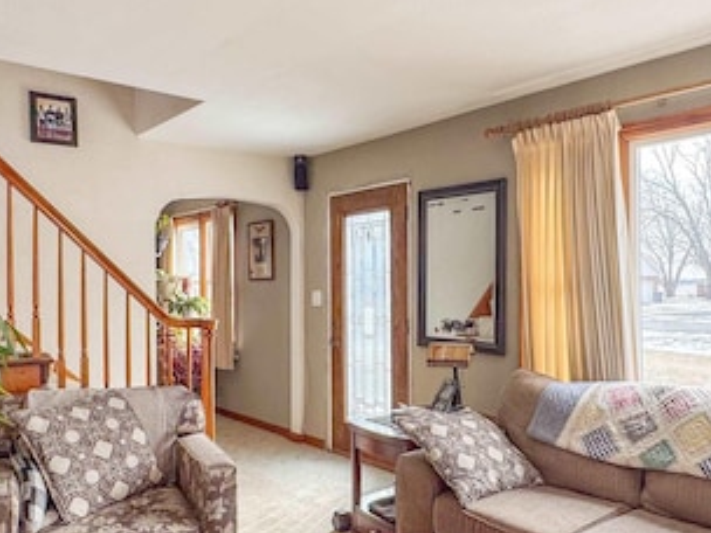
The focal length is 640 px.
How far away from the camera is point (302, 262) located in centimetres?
524

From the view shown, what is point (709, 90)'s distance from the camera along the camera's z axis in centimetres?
265

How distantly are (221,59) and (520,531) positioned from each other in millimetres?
2340

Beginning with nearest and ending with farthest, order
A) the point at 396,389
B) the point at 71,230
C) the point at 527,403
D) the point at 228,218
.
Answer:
the point at 527,403 → the point at 71,230 → the point at 396,389 → the point at 228,218

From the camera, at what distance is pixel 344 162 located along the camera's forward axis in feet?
15.7

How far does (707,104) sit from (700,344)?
106 cm

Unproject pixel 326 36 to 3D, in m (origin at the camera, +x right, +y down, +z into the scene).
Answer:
(-0.11, -0.95, 2.65)

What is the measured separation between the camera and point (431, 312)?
13.0ft

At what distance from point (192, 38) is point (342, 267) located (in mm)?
2432

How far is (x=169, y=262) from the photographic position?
728 cm

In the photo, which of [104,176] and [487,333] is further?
[104,176]

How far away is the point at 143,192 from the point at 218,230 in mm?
1865

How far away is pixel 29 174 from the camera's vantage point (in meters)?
4.09

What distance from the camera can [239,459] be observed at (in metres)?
4.87

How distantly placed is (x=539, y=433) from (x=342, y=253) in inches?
95.0

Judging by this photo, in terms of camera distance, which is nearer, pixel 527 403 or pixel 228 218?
pixel 527 403

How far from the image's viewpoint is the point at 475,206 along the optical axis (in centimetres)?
370

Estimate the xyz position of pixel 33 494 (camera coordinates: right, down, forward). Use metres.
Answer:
(-1.14, 0.81, 2.39)

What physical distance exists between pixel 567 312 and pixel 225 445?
3.27 metres

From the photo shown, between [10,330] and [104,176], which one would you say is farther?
[104,176]

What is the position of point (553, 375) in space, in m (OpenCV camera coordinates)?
(1.00, 0.54, 3.17)

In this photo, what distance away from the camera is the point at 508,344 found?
3535 millimetres

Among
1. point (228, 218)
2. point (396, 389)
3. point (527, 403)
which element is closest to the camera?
point (527, 403)
